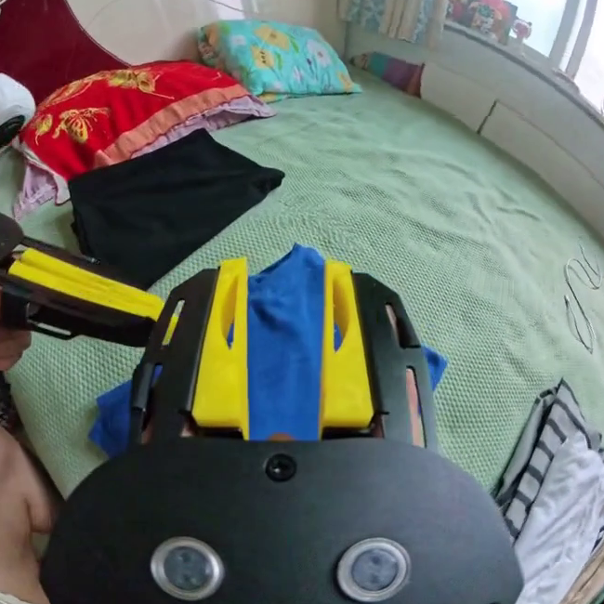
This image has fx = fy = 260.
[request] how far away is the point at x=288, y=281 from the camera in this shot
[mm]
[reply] About 293 millimeters.
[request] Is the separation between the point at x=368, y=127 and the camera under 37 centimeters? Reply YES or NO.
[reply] NO.
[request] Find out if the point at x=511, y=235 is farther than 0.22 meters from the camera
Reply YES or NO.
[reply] YES.
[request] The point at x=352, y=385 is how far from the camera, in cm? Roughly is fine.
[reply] Around 7 centimeters.
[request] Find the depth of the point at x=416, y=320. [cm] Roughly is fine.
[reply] Roughly 32 centimeters from the viewpoint.
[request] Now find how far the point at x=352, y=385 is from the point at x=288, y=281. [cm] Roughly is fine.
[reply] Somewhere around 23 centimeters.
